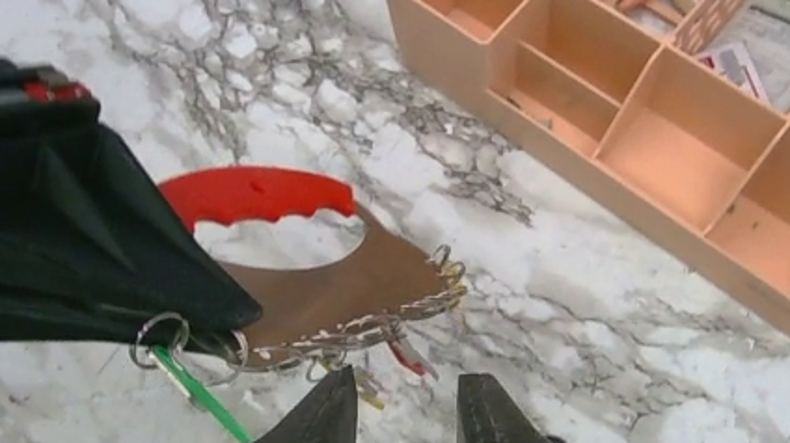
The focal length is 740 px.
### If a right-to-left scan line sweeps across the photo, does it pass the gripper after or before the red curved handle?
Before

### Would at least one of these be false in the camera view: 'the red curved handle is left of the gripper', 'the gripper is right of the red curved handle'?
No

